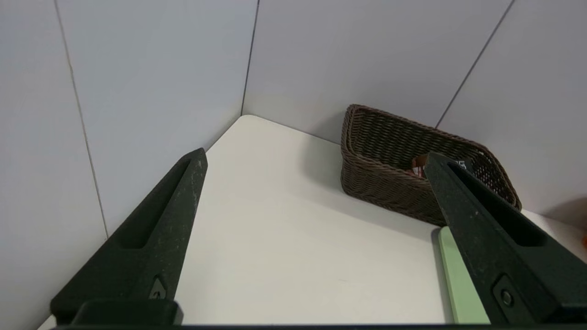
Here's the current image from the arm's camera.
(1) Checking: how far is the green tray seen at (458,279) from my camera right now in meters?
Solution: 0.428
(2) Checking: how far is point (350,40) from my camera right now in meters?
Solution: 0.535
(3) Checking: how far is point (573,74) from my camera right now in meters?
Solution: 0.481
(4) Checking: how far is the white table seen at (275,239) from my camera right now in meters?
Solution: 0.417
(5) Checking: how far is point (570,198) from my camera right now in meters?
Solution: 0.599
